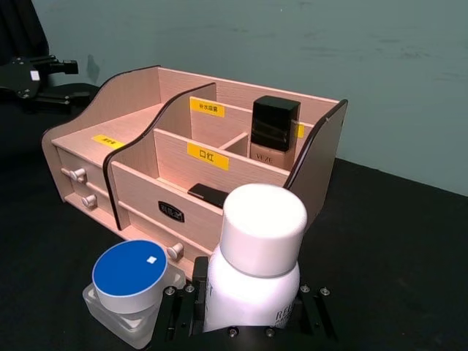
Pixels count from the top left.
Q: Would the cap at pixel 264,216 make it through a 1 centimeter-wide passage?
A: no
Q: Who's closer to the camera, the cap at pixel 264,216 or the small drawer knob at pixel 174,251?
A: That's the cap.
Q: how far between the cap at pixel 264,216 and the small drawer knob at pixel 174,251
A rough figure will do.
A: Somewhere around 0.17 meters.
